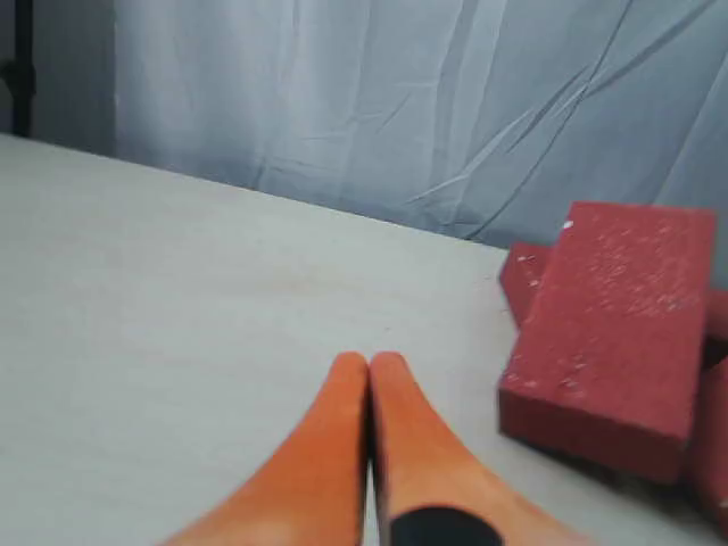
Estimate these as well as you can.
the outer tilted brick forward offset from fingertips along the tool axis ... 27 centimetres.
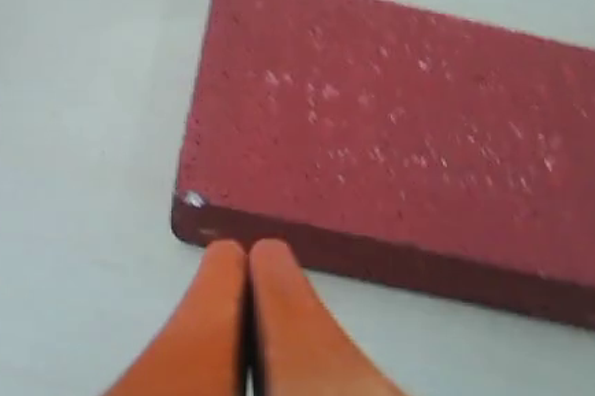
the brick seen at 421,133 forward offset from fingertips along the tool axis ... 17 centimetres.
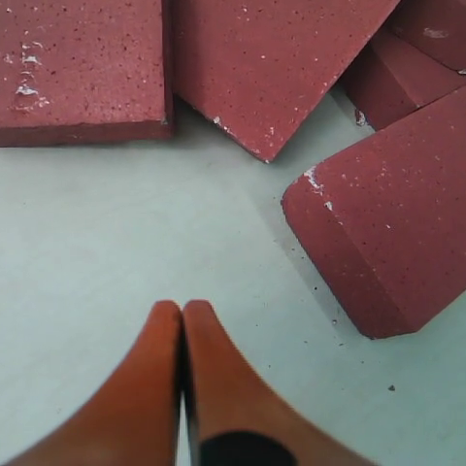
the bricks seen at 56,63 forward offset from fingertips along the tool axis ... 17 centimetres.
